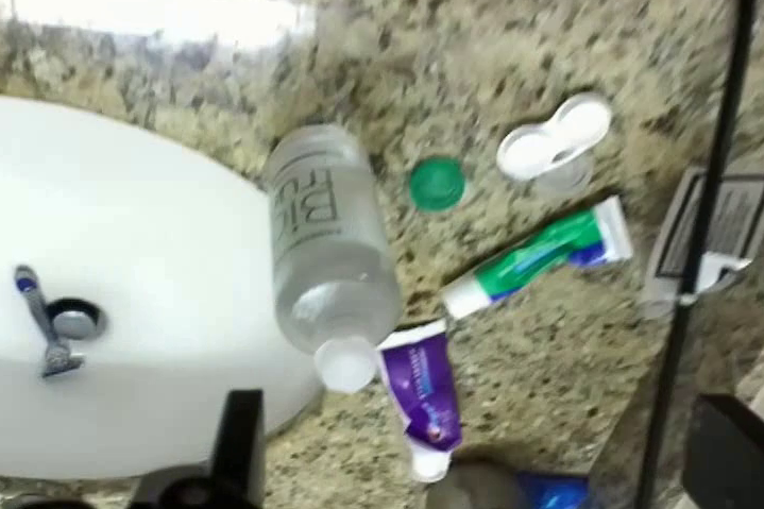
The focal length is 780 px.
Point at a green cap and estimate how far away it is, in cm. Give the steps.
Pixel: (437, 184)
Endpoints: (407, 184), (467, 184)
Size in the image = 467 - 407 = 60 px
Physical size ~ 3.4 cm
Distance = focal length * physical size / size in the image = 780 * 3.4 / 60 = 44.2 cm
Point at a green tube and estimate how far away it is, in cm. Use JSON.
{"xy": [526, 263], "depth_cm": 46.8}
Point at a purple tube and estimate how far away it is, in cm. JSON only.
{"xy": [425, 384], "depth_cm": 52.4}
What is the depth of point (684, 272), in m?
0.413
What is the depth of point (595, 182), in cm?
45.3
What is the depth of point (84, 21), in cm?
37.2
